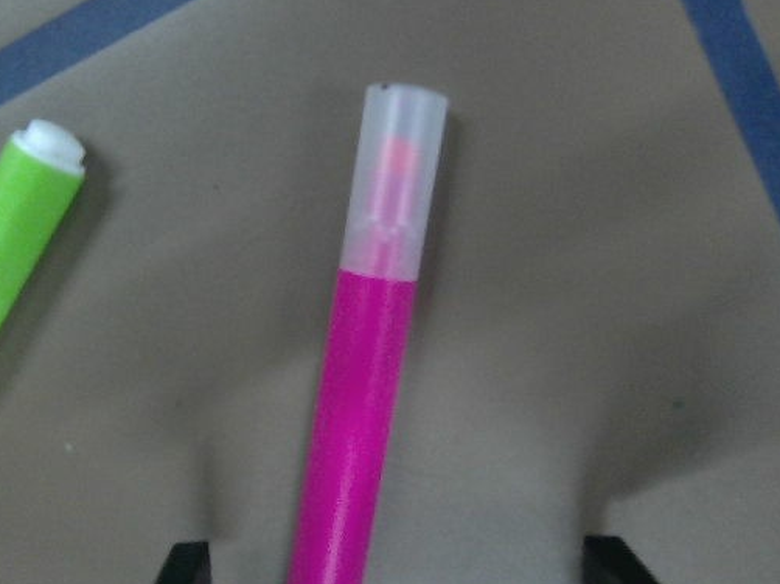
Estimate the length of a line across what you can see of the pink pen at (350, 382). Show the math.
Physical size ≈ 1.5 cm
Edges: (321, 378), (398, 391)
Size in the image = √((398 − 321)² + (391 − 378)²) = 78 px
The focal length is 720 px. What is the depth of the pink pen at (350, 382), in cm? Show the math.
Distance = focal length × physical size ÷ size in the image = 720 × 1.5 ÷ 78 = 13.8 cm
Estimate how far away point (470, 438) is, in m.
0.15
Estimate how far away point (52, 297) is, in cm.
15.5
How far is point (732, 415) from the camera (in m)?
0.14
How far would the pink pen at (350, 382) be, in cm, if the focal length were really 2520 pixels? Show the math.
Distance = focal length × physical size ÷ size in the image = 2520 × 1.5 ÷ 78 = 48.5 cm
